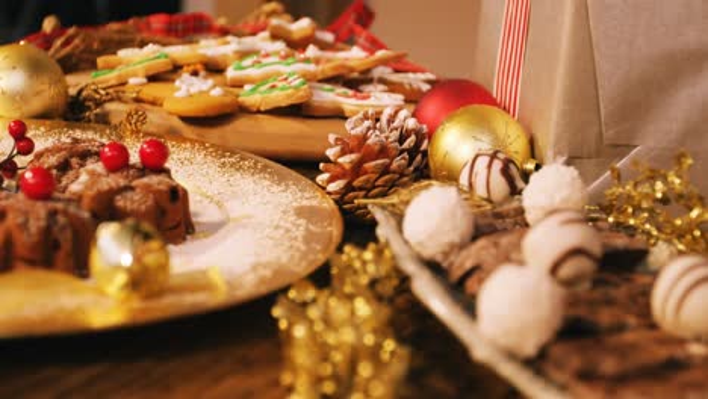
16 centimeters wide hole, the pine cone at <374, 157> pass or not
yes
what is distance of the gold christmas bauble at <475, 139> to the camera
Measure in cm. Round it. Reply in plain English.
Relative to the camera, the gold christmas bauble at <475, 139> sits at a depth of 74 centimeters.
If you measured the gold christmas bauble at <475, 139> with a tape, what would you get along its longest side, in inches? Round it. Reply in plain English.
A ruler laid along the gold christmas bauble at <475, 139> would read about 2 inches.
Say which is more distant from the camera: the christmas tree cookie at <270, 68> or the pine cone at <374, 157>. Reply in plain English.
Of the christmas tree cookie at <270, 68> and the pine cone at <374, 157>, the more distant from the viewpoint is the christmas tree cookie.
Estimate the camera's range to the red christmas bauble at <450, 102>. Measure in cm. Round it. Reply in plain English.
The depth of the red christmas bauble at <450, 102> is 82 centimeters.
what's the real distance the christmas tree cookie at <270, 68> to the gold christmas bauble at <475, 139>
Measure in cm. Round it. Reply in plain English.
Measured in 3D, the distance from the christmas tree cookie at <270, 68> to the gold christmas bauble at <475, 139> is 22 centimeters.
